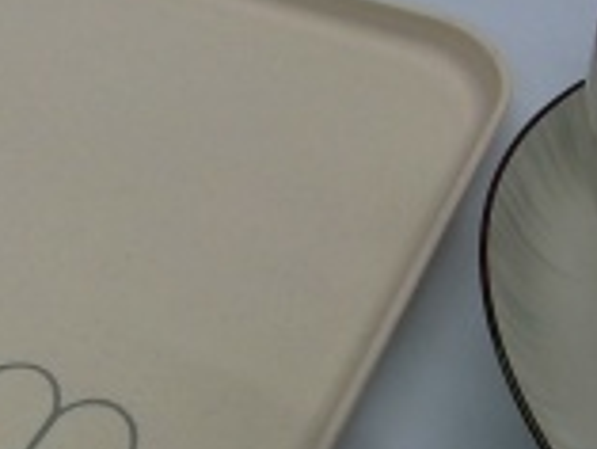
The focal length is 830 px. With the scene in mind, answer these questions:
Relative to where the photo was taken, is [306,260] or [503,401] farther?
[306,260]

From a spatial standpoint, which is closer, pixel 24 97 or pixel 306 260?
pixel 306 260

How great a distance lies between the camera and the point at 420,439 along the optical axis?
7.48 inches

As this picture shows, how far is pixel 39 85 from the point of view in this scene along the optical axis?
0.263 m

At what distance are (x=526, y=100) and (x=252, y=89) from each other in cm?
8.5

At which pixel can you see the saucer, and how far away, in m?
[583,374], 0.189 m

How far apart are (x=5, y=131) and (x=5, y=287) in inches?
2.36

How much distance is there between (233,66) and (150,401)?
0.121m

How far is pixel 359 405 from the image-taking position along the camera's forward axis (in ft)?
0.641

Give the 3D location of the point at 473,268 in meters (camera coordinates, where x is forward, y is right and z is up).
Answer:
(0.220, 0.045, -0.011)

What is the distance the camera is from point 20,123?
252 mm

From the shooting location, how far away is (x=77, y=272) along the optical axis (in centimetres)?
21.6

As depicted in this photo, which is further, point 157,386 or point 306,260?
point 306,260

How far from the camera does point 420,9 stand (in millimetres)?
272

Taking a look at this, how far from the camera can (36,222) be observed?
0.744 ft

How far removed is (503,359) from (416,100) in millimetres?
111

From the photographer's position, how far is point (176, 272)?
216 mm

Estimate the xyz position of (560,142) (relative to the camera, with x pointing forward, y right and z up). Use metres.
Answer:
(0.214, 0.066, 0.021)
